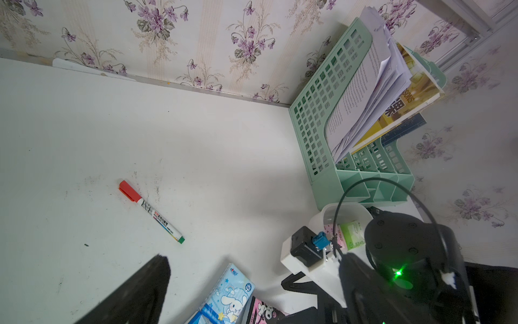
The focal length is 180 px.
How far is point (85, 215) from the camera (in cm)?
27.9
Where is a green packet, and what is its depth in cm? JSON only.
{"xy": [353, 243], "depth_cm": 40.5}
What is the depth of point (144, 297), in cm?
7.5
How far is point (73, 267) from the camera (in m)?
0.25
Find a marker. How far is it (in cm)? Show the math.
Position in the image: (125, 187)
Endpoints: (120, 183), (182, 242)
Size in pixels = sqrt((182 - 120)^2 + (242 - 183)^2) = 86 px
Real size: about 14.2 cm
Depth = focal length * real size / size in pixels = 180 * 14.2 / 86 = 29.7 cm
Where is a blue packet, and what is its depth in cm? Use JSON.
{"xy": [224, 305], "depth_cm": 27.3}
